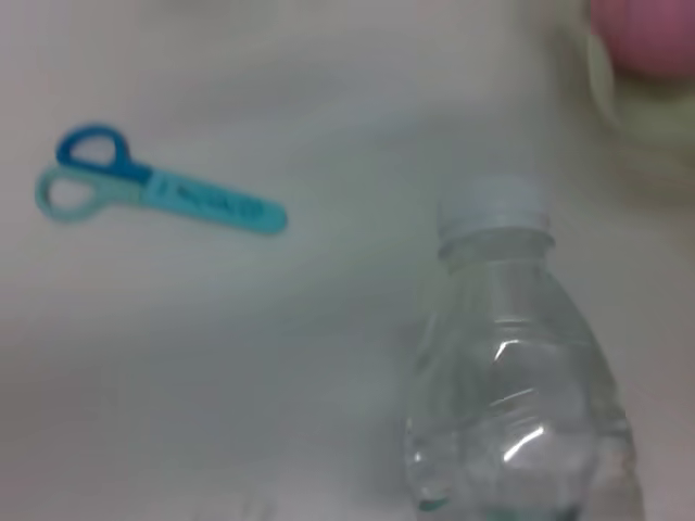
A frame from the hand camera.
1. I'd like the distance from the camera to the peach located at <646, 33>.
28.1 centimetres, roughly.
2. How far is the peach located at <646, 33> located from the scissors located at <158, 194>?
Straight line: 22.4 centimetres.
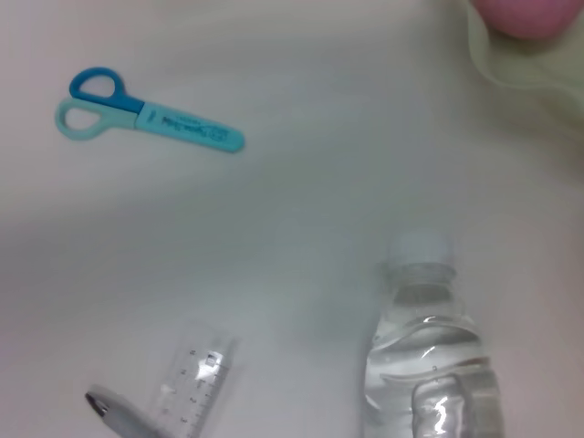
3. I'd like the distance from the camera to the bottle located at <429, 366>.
26.9 centimetres, roughly.
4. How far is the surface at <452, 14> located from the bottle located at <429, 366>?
Straight line: 23.1 centimetres.
